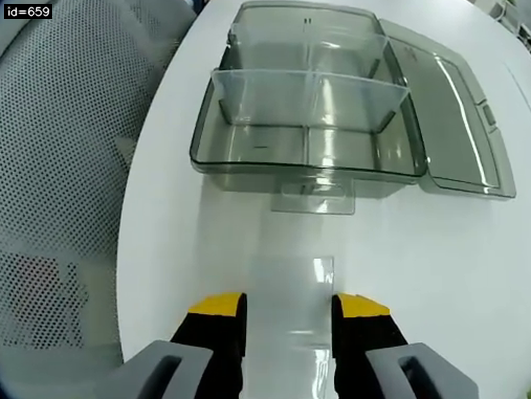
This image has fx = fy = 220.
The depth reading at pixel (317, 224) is 5 in.
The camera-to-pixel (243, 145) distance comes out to 6 in.
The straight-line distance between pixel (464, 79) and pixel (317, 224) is 8 in.
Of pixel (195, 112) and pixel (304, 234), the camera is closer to pixel (304, 234).
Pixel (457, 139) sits 4 in from the camera.
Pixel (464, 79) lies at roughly 5 in from the camera.
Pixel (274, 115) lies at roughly 6 in from the camera.
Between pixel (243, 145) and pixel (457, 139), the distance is 6 in.
